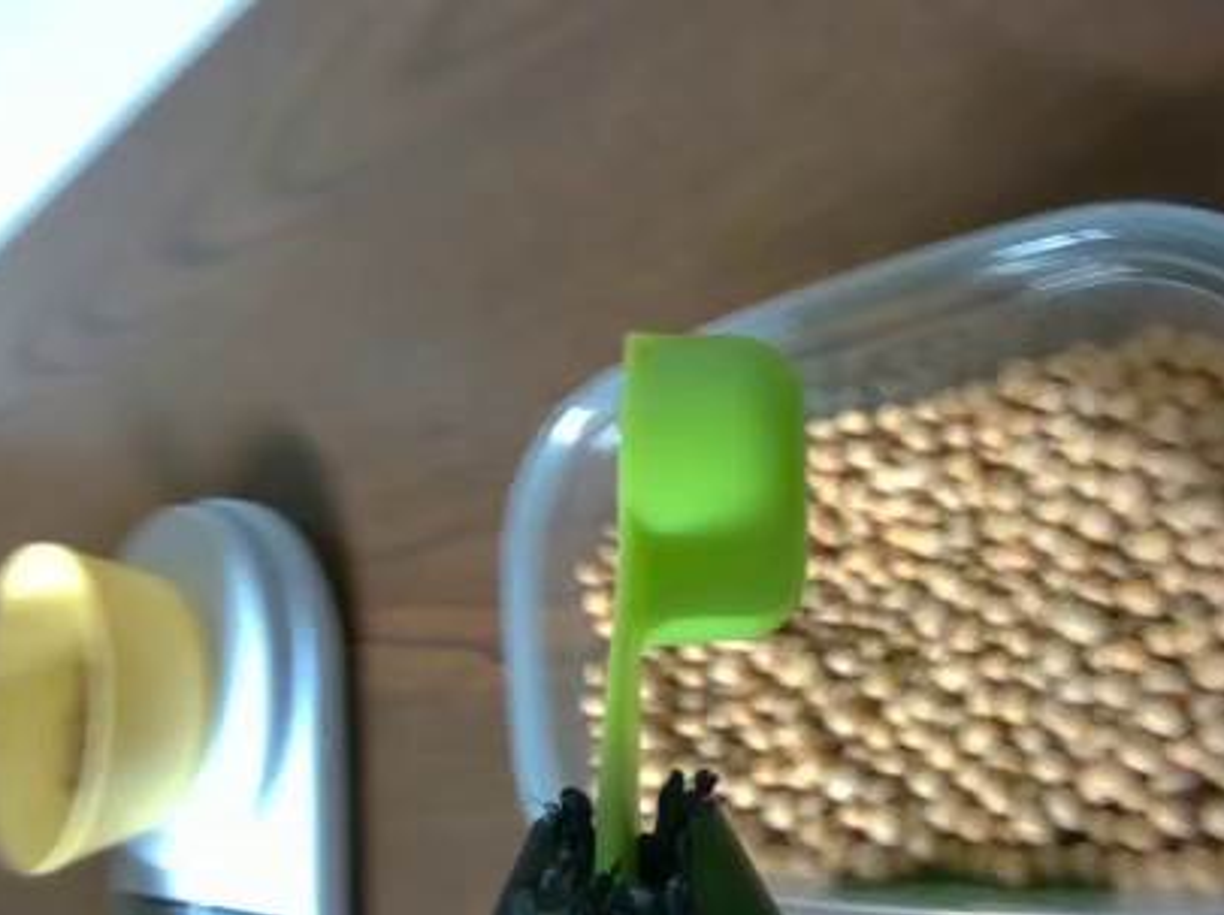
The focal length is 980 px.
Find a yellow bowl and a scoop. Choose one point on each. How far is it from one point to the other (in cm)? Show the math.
Yellow bowl: pixel (49, 804), depth ~ 38.4 cm
Scoop: pixel (714, 397), depth ~ 11.7 cm
Gap in the image plane ~ 26.1 cm
Depth gap = 38.4 - 11.7 = 26.7 cm
Distance = sqrt(gap in the image plane**2 + depth gap**2) = sqrt(26.1**2 + 26.7**2) = 37.3 cm
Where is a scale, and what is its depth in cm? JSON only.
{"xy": [231, 880], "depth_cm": 37.1}
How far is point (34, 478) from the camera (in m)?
0.59
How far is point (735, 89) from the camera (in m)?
0.28
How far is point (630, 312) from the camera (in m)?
0.30
